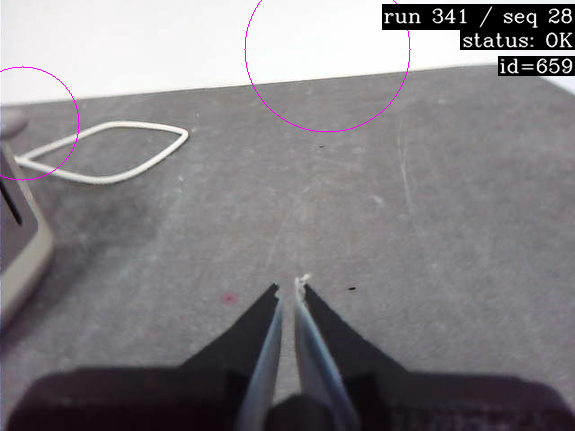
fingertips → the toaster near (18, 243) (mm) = 238
